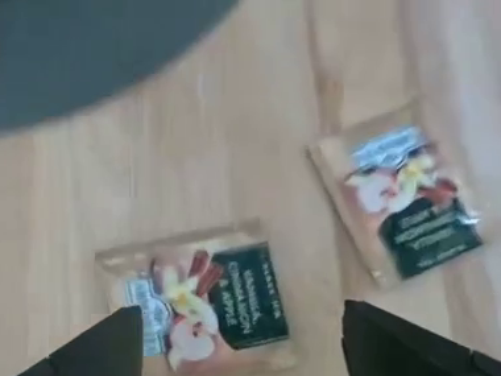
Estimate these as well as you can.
the dark label at pixel column 244, row 300 span:
4 cm.
breadth of the dark label at pixel column 244, row 300:
3 cm.
